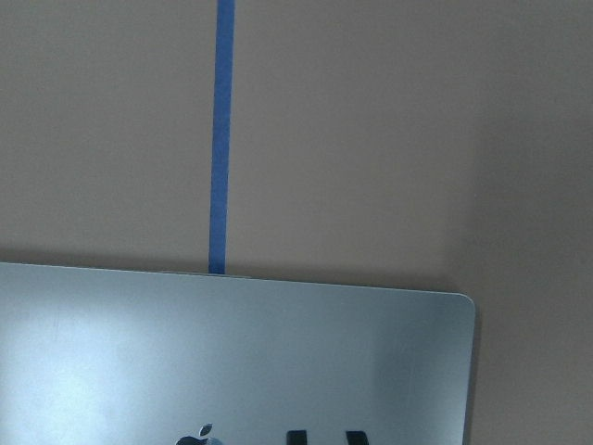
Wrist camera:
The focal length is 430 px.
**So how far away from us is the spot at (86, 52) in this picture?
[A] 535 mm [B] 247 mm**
B

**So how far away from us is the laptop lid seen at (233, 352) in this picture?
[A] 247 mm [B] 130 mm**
A

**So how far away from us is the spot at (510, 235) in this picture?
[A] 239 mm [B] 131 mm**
A

